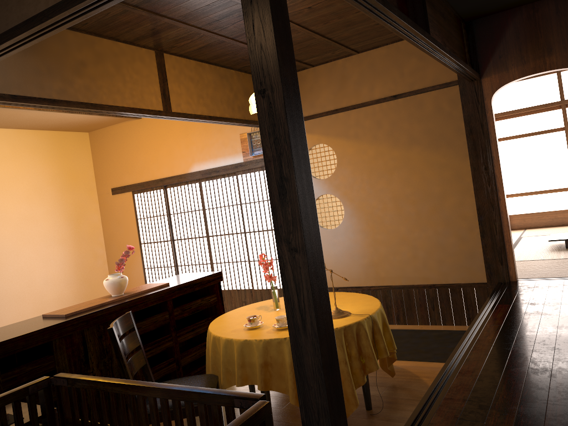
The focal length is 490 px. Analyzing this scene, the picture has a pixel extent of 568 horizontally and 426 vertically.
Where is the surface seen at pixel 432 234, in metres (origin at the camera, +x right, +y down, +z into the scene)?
(1.57, 0.37, 5.17)

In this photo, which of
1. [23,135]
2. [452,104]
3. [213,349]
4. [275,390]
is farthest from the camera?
[23,135]

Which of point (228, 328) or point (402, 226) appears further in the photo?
point (402, 226)

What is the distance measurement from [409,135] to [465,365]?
2.88 meters

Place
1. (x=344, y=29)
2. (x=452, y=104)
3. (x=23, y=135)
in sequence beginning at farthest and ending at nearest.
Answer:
(x=23, y=135) > (x=452, y=104) > (x=344, y=29)

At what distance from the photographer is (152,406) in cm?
185

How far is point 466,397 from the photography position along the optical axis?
2476 mm

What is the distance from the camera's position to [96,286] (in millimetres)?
7674

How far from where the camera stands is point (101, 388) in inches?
78.1

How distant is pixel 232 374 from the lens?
10.7 ft

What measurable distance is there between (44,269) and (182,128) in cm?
281

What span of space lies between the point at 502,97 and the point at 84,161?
10.0m

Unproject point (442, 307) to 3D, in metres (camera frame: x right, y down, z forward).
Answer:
(1.67, 1.14, 5.17)

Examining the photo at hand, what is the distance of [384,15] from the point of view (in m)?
2.60

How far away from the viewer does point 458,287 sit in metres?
5.07

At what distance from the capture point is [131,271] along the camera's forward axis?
25.0ft

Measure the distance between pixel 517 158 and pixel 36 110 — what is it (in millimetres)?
10824

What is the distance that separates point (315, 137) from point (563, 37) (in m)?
2.65

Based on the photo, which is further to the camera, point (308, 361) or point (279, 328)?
point (279, 328)

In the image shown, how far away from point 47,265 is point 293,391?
529 cm

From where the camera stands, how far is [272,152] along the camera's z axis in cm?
153

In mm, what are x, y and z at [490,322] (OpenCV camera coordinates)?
(1521, 913, 3629)

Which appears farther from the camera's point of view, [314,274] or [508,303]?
[508,303]
